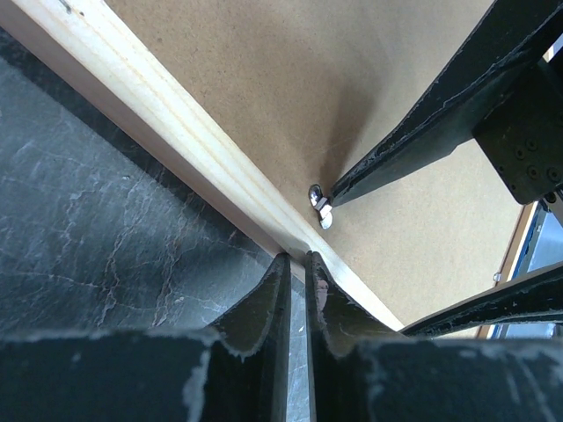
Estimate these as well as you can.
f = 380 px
Q: From the jaws, how far left or right is the hardboard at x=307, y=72?
A: 0.005 meters right
Q: What is the remaining forward travel for the fingers to reach the hardboard?
A: roughly 0.051 meters
